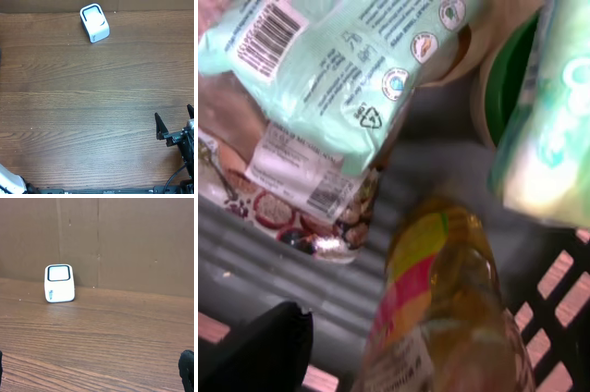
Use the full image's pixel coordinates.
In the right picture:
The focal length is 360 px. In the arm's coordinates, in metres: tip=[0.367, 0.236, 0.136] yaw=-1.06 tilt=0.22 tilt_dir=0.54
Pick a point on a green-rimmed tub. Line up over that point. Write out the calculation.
Green-rimmed tub: at (501, 76)
Going straight down, the gripper lands at: (429, 322)
Offset right in the image: about 0.022 m
Offset up in the image: about 0.067 m
Image right, in the arm's axes = (cos(yaw), sin(yaw)) = (cos(-1.06), sin(-1.06)) = (0.489, -0.872)
Image up, in the arm's axes = (-sin(yaw), cos(yaw)) = (0.872, 0.489)
Move = offset right * image right + offset up * image up = 0.022 * (0.489, -0.872) + 0.067 * (0.872, 0.489) = (0.069, 0.014) m
New position = tip + move = (0.367, 0.236) + (0.069, 0.014) = (0.436, 0.250) m
Distance to move = sqrt(0.069^2 + 0.014^2) = 0.070 m
Lined up to begin with (within 0.02 m)? 0.070 >= 0.02, so no
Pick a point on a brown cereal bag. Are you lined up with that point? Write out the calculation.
Brown cereal bag: at (226, 153)
Going straight down, the gripper lands at: (429, 322)
Offset right in the image: about -0.103 m
Offset up in the image: about 0.034 m
Image right, in the arm's axes = (cos(yaw), sin(yaw)) = (cos(-1.06), sin(-1.06)) = (0.489, -0.872)
Image up, in the arm's axes = (-sin(yaw), cos(yaw)) = (0.872, 0.489)
Move = offset right * image right + offset up * image up = -0.103 * (0.489, -0.872) + 0.034 * (0.872, 0.489) = (-0.021, 0.106) m
New position = tip + move = (0.367, 0.236) + (-0.021, 0.106) = (0.346, 0.342) m
Distance to move = sqrt((-0.021)^2 + 0.106^2) = 0.108 m
Lined up (within 0.02 m)? 0.108 >= 0.02, so no
